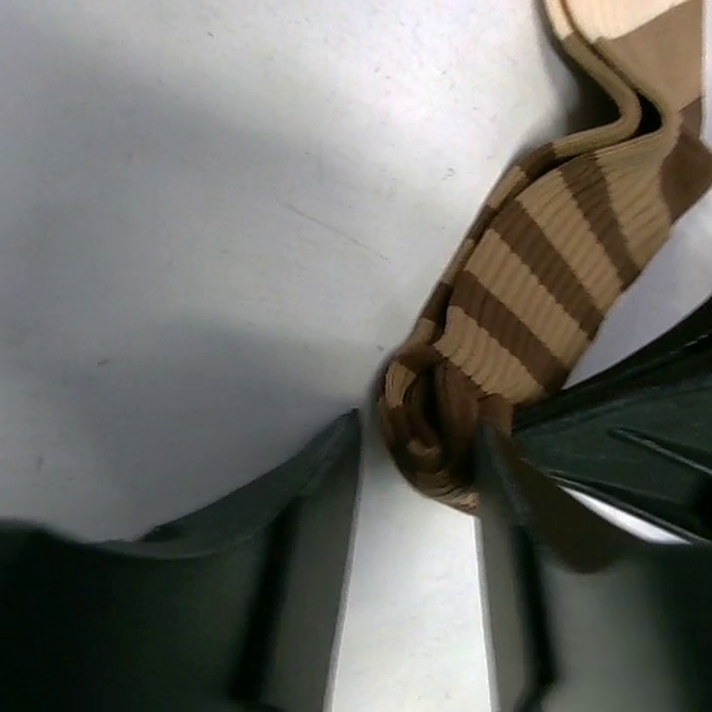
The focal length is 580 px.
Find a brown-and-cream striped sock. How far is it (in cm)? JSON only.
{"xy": [576, 218], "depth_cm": 17.8}
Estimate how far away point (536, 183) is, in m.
0.16
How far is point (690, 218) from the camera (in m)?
0.25
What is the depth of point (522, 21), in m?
0.15
